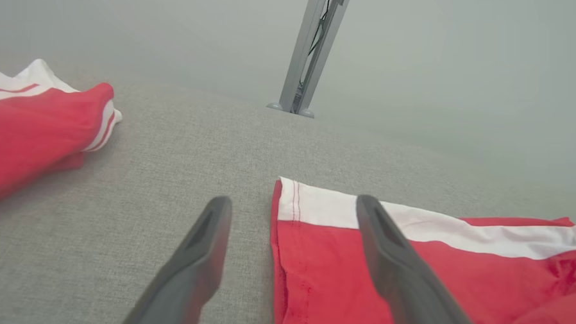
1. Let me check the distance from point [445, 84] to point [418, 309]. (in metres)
about 0.733 m
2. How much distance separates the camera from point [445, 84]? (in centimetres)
about 69.1 cm
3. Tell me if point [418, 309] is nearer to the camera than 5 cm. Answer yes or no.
no
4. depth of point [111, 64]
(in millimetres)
about 645 mm
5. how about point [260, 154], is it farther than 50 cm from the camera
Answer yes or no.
no
